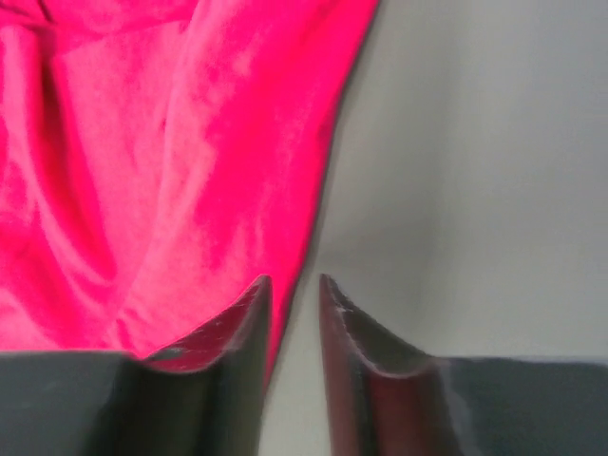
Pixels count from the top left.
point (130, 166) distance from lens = 18.9 cm.
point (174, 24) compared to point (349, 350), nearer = Point (349, 350).
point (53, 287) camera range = 22.2 cm.
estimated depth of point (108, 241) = 20.4 cm.
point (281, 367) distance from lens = 18.0 cm.
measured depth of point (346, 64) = 13.9 cm.
